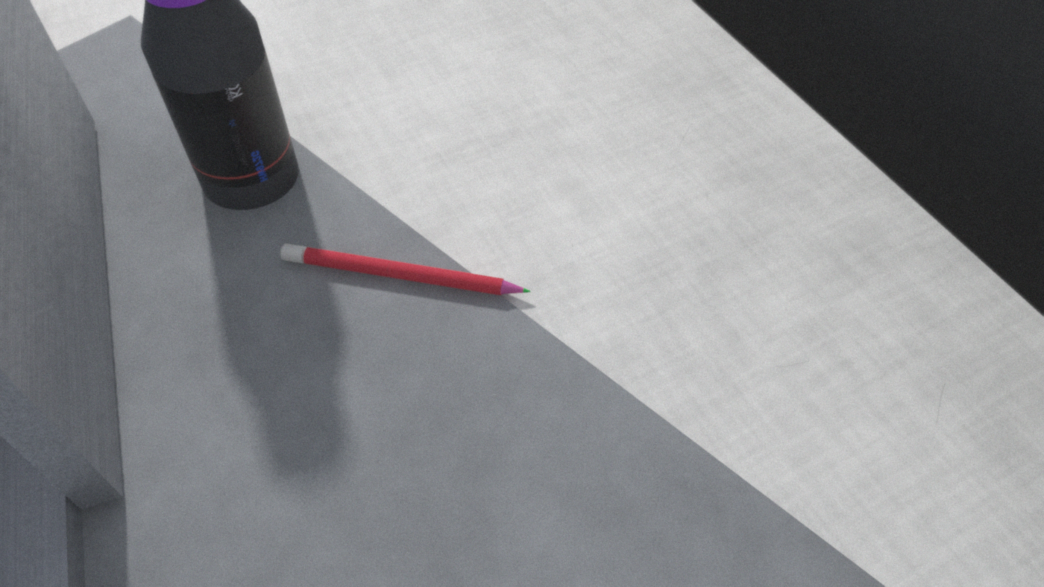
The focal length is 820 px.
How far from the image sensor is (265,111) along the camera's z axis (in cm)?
34.8

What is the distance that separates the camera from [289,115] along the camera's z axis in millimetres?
419

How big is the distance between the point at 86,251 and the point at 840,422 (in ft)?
1.01

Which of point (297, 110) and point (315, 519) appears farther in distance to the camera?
point (297, 110)

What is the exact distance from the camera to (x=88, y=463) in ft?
0.88

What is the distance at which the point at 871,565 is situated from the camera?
284mm

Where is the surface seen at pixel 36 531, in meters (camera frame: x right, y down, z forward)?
(-0.162, 0.080, 0.273)

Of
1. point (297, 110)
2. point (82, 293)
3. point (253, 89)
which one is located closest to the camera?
point (82, 293)

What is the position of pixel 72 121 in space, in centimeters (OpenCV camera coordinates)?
(-20.2, -7.8, 36.8)

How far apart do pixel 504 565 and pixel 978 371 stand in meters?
0.21

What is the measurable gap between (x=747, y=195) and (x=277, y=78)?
0.25 m

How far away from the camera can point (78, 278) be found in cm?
31.3

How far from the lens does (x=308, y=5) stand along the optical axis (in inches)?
18.73

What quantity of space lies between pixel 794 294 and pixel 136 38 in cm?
37.5

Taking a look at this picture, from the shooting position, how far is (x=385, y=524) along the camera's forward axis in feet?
0.95

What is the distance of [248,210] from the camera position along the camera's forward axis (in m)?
0.38

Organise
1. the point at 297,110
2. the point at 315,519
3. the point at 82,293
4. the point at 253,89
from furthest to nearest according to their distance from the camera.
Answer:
the point at 297,110
the point at 253,89
the point at 82,293
the point at 315,519

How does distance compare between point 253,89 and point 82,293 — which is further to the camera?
point 253,89

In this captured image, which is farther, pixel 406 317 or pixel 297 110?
pixel 297 110

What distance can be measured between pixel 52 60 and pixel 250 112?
0.10m

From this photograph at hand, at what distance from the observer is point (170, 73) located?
0.32 metres

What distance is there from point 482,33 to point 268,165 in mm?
160

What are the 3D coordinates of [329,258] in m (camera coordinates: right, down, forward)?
(-0.083, -0.015, 0.354)
